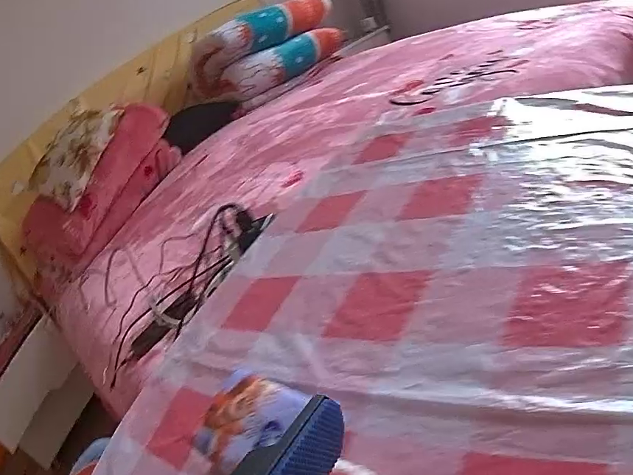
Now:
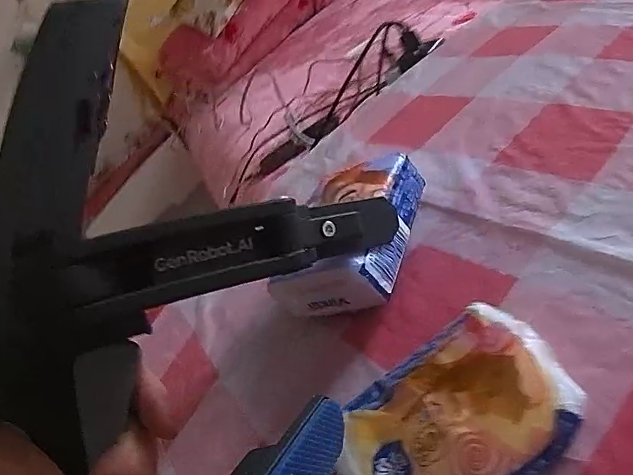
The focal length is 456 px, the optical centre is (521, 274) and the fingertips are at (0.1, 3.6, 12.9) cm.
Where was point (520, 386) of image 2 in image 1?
out of view
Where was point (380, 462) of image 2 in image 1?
out of view
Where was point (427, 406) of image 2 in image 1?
out of view
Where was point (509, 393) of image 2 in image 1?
out of view
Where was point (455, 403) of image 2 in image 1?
out of view
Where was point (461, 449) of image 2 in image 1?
out of view
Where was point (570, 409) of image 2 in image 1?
out of view
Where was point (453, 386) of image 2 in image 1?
out of view
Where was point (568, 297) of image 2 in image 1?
[394, 439]
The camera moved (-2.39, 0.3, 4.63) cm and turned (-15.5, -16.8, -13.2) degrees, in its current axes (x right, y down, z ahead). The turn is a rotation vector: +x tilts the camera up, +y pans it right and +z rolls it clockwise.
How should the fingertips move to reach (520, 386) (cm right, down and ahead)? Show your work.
Match in image 1: out of view, so can't triangulate
Estimated depth: about 12.5 cm
Right of the camera = (x - centre x) * depth / focal length = (520 - 521) * 12.5 / 456 = 0.0 cm
Down from the camera = (y - centre y) * depth / focal length = (386 - 274) * 12.5 / 456 = 3.1 cm
Offset = (right, down, depth) - fingertips = (0.0, 3.1, 12.5) - (0.1, 3.6, 12.9) = (-0.1, -0.5, -0.4) cm
Would closing now pinch that exact spot? yes
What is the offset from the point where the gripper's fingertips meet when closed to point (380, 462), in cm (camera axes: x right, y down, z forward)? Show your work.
Match in image 1: out of view, so can't triangulate
Estimated depth: about 12.5 cm
Right of the camera: about -4.3 cm
Down from the camera: about 5.7 cm
Offset = (right, down, depth) - fingertips = (-4.3, 5.7, 12.5) - (0.1, 3.6, 12.9) = (-4.4, 2.1, -0.4) cm
Would closing now pinch that exact spot? no
